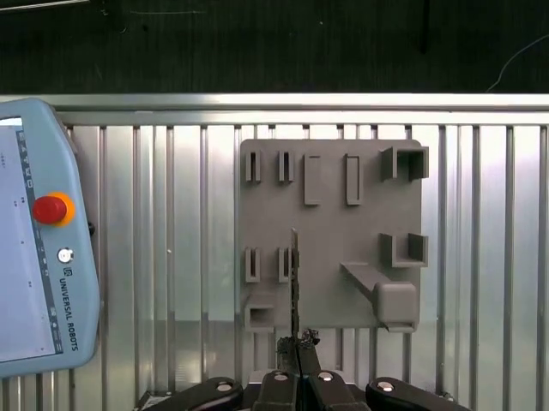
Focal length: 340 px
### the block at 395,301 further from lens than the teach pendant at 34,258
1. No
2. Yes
1. No

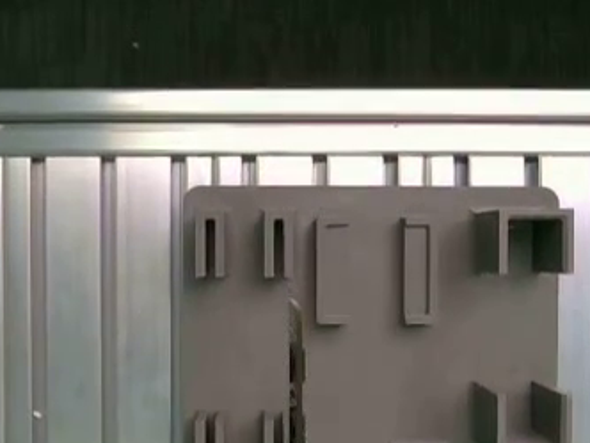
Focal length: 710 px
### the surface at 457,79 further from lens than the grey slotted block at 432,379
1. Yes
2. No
1. Yes

